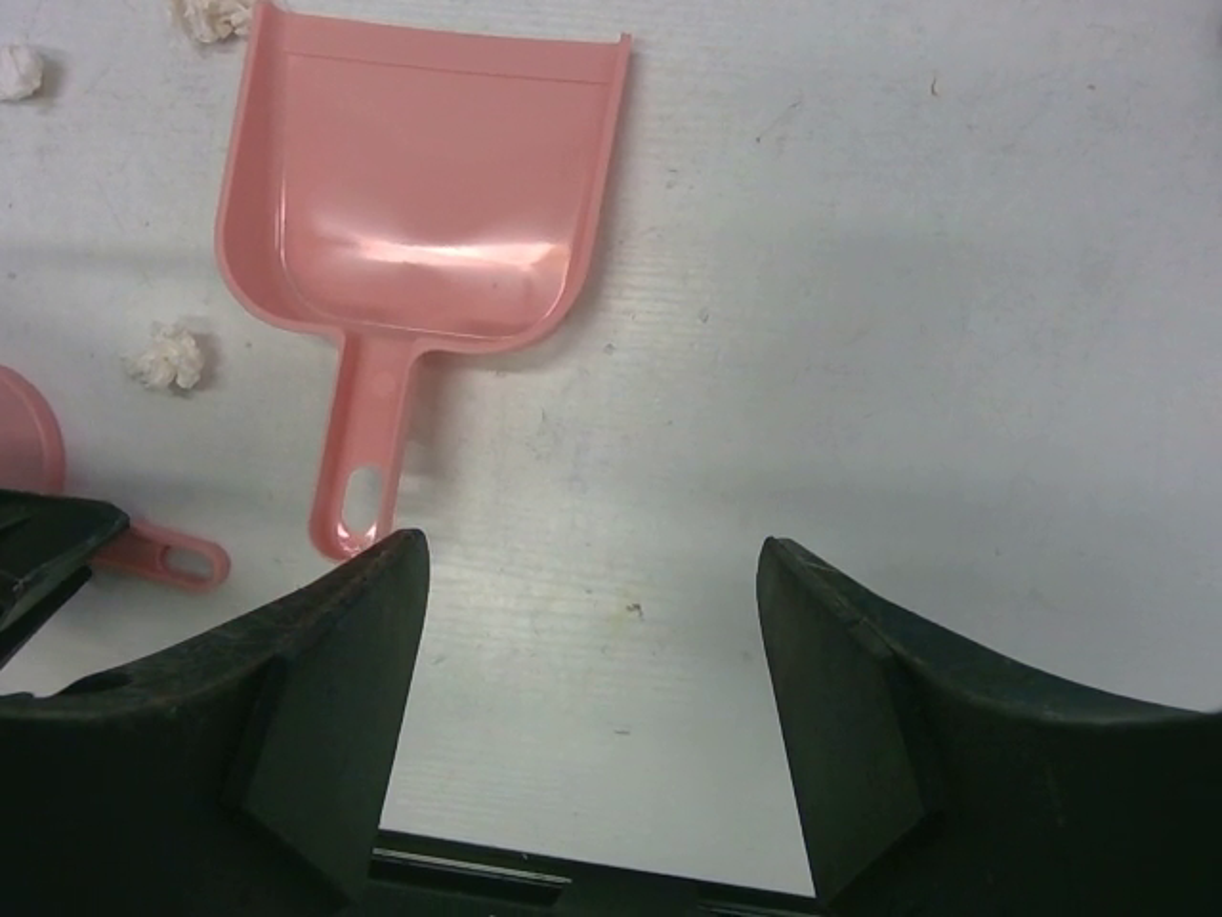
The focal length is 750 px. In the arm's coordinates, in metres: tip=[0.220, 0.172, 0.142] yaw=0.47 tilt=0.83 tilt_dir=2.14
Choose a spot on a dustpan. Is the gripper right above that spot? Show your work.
Dustpan: pixel (421, 180)
Going straight down, the gripper lands at: (638, 488)
Error right in the image ≈ -0.086 m
Error up in the image ≈ 0.119 m
Image right, in the arm's axes = (cos(yaw), sin(yaw)) = (cos(0.47), sin(0.47)) = (0.892, 0.453)
Image up, in the arm's axes = (-sin(yaw), cos(yaw)) = (-0.453, 0.892)
Move = error right * image right + error up * image up = -0.086 * (0.892, 0.453) + 0.119 * (-0.453, 0.892) = (-0.131, 0.067) m
New position = tip + move = (0.220, 0.172) + (-0.131, 0.067) = (0.089, 0.239) m
Length of the move = sqrt((-0.131)^2 + 0.067^2) = 0.147 m
Lined up (within 0.02 m)? 0.147 >= 0.02, so no
